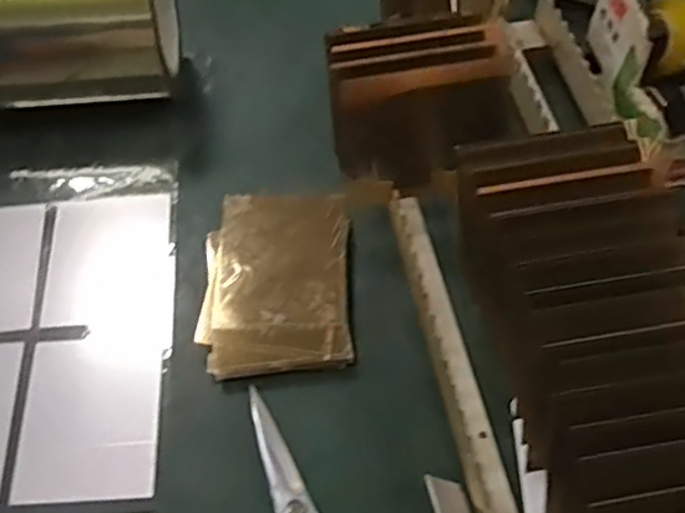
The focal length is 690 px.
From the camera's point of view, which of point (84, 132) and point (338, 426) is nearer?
point (338, 426)

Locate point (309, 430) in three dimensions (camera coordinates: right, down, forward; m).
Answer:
(-0.019, 0.100, 0.393)

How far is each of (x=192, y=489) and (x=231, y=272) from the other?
132 millimetres

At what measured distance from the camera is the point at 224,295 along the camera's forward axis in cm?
42.1

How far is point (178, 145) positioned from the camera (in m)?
0.515

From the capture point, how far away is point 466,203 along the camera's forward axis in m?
0.377

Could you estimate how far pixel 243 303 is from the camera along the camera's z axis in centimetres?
41.7

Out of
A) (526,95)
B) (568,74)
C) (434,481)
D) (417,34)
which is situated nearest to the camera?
(434,481)

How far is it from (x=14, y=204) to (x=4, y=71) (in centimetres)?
9.7

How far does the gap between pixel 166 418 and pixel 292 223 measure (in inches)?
5.78

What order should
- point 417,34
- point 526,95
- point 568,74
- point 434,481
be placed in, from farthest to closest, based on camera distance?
1. point 568,74
2. point 526,95
3. point 417,34
4. point 434,481

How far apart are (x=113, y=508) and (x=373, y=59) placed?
29.3 cm

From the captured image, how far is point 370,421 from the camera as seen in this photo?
39.9cm

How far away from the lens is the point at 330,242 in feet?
1.461

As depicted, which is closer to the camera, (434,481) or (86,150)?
(434,481)

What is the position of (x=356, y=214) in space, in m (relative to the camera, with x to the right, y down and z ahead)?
(0.009, -0.027, 0.457)

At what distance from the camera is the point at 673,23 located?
46.6 centimetres

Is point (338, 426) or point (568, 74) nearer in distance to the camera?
point (338, 426)

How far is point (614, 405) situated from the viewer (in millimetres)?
318

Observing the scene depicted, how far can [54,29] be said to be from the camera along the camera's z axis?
48.1cm

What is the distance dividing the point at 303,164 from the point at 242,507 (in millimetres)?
246

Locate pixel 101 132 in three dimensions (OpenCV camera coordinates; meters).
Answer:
(-0.179, -0.092, 0.513)

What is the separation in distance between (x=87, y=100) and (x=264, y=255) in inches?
7.46
